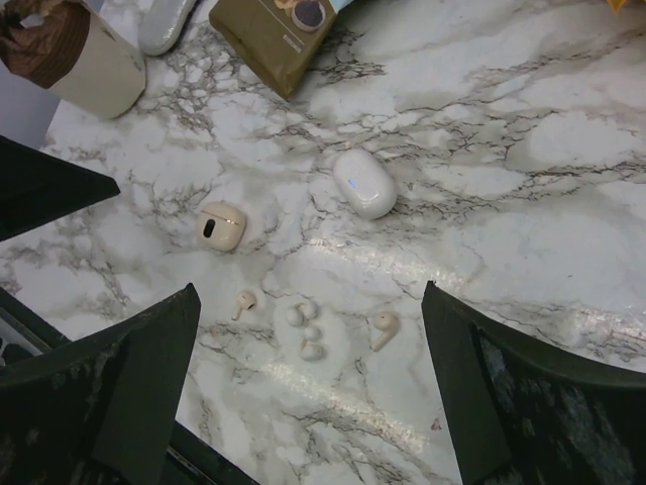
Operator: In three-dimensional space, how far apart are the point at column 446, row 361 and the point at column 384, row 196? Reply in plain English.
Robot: Just about 20.8 centimetres.
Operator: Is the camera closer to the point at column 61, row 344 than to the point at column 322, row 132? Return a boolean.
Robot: False
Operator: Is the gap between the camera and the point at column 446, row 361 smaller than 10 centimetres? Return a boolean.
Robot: False
